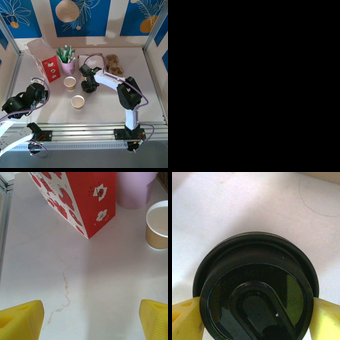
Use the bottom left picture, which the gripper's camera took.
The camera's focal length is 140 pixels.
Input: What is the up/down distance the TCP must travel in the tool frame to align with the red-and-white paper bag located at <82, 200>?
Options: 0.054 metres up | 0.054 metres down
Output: 0.054 metres up
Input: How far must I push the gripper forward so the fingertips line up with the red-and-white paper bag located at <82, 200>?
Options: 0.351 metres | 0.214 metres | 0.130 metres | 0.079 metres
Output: 0.214 metres
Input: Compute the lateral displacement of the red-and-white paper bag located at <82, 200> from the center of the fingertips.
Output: 0.017 metres to the left.
